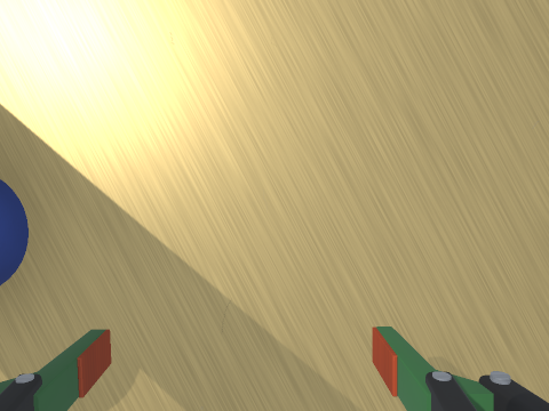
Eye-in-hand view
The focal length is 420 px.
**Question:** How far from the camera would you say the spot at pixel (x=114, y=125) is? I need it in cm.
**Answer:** Approx. 22cm.

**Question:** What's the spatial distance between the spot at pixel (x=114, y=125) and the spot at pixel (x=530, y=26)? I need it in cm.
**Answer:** Approx. 22cm.

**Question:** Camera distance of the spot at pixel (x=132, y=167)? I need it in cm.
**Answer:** Approx. 22cm.

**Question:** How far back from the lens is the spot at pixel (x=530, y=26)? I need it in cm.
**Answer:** Approx. 22cm.

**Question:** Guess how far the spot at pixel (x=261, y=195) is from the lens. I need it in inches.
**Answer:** Approx. 9in.

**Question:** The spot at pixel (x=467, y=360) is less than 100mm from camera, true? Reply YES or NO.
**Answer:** NO.

